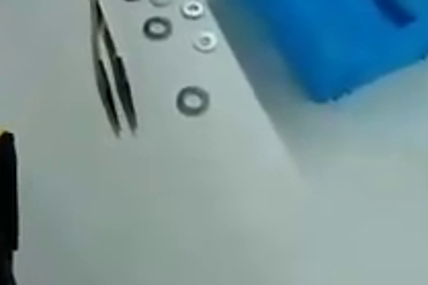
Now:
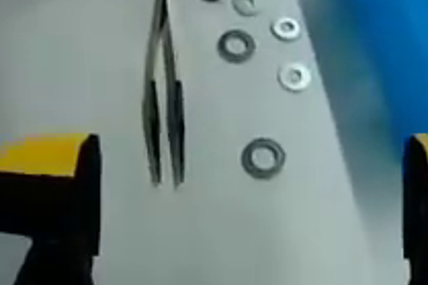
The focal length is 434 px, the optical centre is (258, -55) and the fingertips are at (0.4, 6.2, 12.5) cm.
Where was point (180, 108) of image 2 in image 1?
[124, 75]
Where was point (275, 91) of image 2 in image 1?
[192, 53]
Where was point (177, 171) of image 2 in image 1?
[130, 119]
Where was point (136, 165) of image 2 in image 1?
[98, 121]
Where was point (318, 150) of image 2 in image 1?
[232, 89]
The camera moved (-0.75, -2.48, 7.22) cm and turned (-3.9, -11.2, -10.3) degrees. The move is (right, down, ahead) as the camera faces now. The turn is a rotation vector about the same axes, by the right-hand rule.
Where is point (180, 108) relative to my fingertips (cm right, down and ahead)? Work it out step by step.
In image 1: (124, 75)
Lens distortion: large, but it has little effect on this depth
Corrected for the turn = (124, 75) rotated by (3.9, 11.2, 10.3) degrees = (197, 22)
Parallax in y = 22 − 108 = -86 px
Pixels from centre = 22 − (-55) = 77 px
Depth = (focal length × move down − pixels from centre × move ahead) / parallax = (434 × (-2.48) − 77 × 7.22) / (-86) = (-1076.32 − 555.94) / (-86) = -1632.26 / (-86) = 19.0 cm
Right of the camera ≈ -3.6 cm
Down from the camera ≈ 7.6 cm
Offset = (right, down, depth) − fingertips = (-3.6, 7.6, 19.0) − (0.4, 6.2, 12.5) = (-4.0, 1.4, 6.5) cm
If I closed now, would that point be between the fingertips? no
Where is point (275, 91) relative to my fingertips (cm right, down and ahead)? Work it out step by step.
In image 1: (192, 53)
Lens distortion: small
Corrected for the turn = (192, 53) rotated by (3.9, 11.2, 10.3) degrees = (262, 15)
Parallax in y = 15 − 91 = -76 px
Pixels from centre = 15 − (-55) = 70 px
Depth = (focal length × move down − pixels from centre × move ahead) / parallax = (434 × (-2.48) − 70 × 7.22) / (-76) = (-1076.32 − 505.4) / (-76) = -1581.72 / (-76) = 20.8 cm
Right of the camera ≈ 0.8 cm
Down from the camera ≈ 7.3 cm
Offset = (right, down, depth) − fingertips = (0.8, 7.3, 20.8) − (0.4, 6.2, 12.5) = (0.4, 1.1, 8.3) cm
If I closed now, would that point be between the fingertips? no
